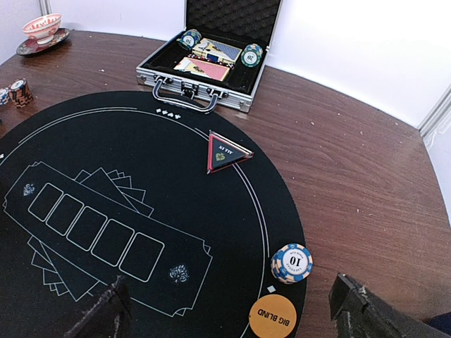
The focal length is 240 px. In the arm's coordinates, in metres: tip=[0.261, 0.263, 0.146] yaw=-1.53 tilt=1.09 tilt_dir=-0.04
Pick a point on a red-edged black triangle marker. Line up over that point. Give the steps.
Red-edged black triangle marker: at (226, 153)
Going straight down, the gripper lands at: (211, 312)
Error right in the image ≈ 0.014 m
Error up in the image ≈ 0.194 m
Image right, in the arm's axes = (cos(yaw), sin(yaw)) = (cos(-1.53), sin(-1.53)) = (0.041, -0.999)
Image up, in the arm's axes = (-sin(yaw), cos(yaw)) = (0.999, 0.041)
Move = error right × image right + error up × image up = 0.014 × (0.041, -0.999) + 0.194 × (0.999, 0.041) = (0.194, -0.006) m
Goal = tip + move = (0.261, 0.263) + (0.194, -0.006) = (0.455, 0.257) m
Distance to move = √(0.194² + (-0.006)²) = 0.194 m
Lined up before the move (within 0.02 m)? 0.194 ≥ 0.02, so no
